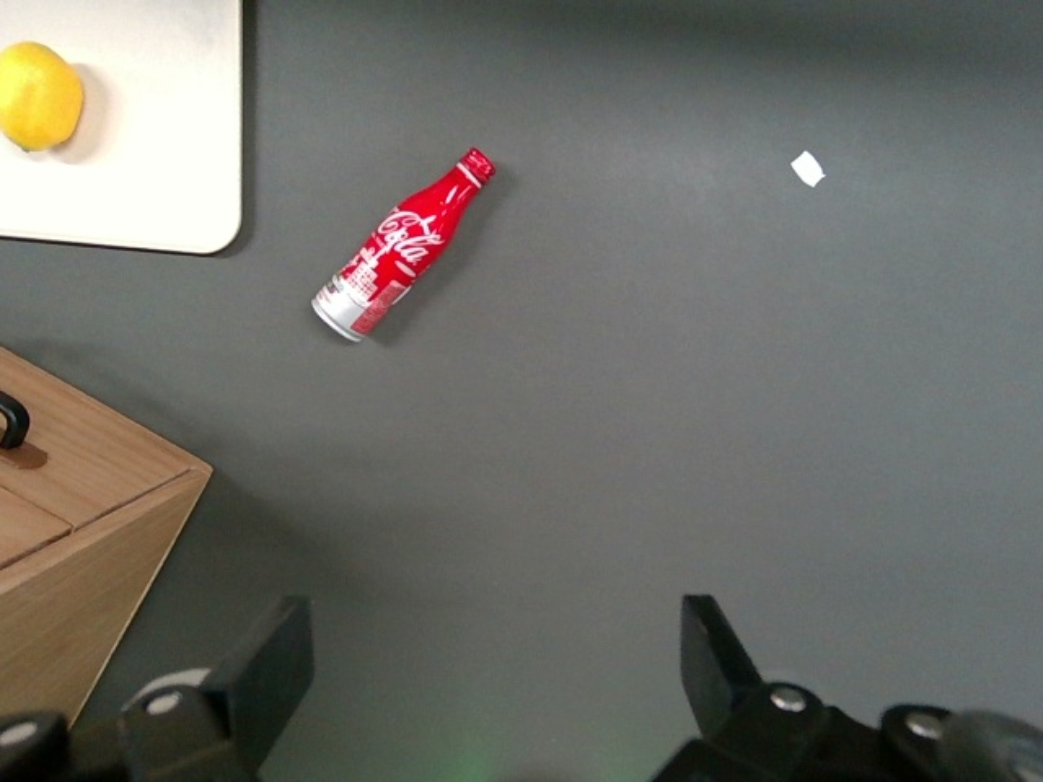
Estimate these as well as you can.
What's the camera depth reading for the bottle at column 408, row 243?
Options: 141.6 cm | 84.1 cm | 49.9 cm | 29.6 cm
49.9 cm
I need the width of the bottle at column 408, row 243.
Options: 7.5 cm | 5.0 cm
5.0 cm
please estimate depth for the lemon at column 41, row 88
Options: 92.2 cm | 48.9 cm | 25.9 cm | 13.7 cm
48.9 cm
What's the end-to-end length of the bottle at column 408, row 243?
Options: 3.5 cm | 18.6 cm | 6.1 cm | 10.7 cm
18.6 cm
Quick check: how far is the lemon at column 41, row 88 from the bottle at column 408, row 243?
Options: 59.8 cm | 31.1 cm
31.1 cm
